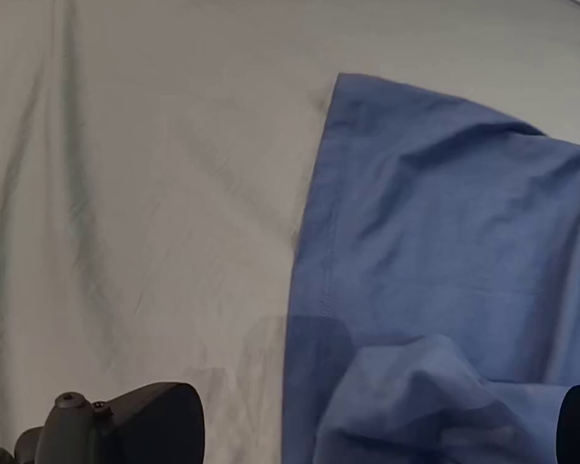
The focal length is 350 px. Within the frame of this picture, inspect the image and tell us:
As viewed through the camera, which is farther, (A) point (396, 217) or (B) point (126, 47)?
(B) point (126, 47)

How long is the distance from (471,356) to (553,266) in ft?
0.28

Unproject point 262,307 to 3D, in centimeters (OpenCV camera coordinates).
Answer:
(-1.4, 3.7, 17.3)

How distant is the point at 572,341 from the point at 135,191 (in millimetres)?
276

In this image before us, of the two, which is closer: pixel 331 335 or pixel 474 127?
pixel 331 335

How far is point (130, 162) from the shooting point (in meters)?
0.23

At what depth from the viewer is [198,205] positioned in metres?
0.21

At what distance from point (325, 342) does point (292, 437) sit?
0.154ft

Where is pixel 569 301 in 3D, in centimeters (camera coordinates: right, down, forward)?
(15.8, 4.3, 15.7)

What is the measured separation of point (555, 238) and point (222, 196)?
8.45 inches

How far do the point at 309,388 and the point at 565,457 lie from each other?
0.358 ft

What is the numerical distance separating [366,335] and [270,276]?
56 mm

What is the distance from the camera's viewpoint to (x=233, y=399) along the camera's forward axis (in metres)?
0.15

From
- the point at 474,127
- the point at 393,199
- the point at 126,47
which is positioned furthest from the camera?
the point at 126,47

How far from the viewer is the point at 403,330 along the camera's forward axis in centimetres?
16.4

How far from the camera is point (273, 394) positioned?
151 millimetres

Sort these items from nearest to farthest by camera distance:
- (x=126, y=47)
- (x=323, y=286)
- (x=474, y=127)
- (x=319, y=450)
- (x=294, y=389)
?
(x=319, y=450) < (x=294, y=389) < (x=323, y=286) < (x=474, y=127) < (x=126, y=47)

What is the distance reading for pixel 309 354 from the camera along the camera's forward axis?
0.16m

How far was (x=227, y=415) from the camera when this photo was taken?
0.15 m

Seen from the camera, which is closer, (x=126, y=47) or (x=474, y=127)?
(x=474, y=127)

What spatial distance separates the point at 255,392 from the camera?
5.94 inches

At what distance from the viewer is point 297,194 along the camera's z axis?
21.2 centimetres

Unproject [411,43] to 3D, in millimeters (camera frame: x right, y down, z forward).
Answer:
(123, -208, 334)
